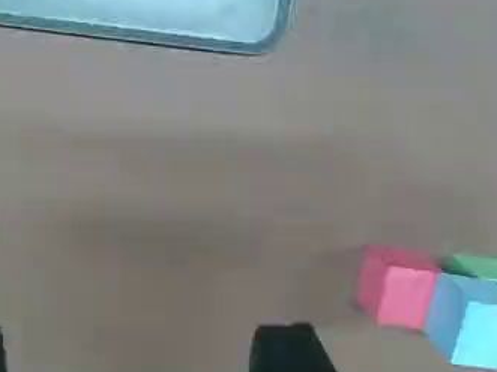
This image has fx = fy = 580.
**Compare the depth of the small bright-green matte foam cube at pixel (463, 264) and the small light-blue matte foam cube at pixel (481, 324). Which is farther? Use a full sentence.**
From the camera's viewpoint, the farther of the small bright-green matte foam cube at pixel (463, 264) and the small light-blue matte foam cube at pixel (481, 324) is the small bright-green matte foam cube.

